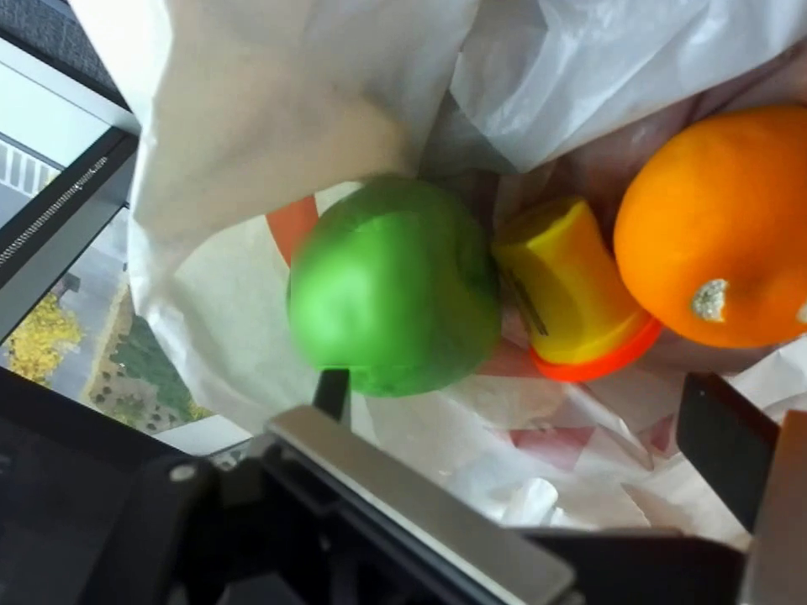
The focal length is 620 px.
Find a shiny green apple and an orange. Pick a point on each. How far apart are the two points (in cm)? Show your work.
Shiny green apple: at (394, 289), depth ≈ 17.5 cm
Orange: at (756, 227), depth ≈ 16.5 cm
Gap across the image ≈ 9.8 cm
Depth gap = 17.5 - 16.5 = 1.0 cm
Straight-line distance = sqrt(gap across the image^2 + depth gap^2) = sqrt(9.8^2 + 1.0^2) = 9.9 cm
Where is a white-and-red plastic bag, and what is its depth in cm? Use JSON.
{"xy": [281, 126], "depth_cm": 17.3}
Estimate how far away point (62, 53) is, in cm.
105.8
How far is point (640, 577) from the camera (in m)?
0.08
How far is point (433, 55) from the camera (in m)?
0.17
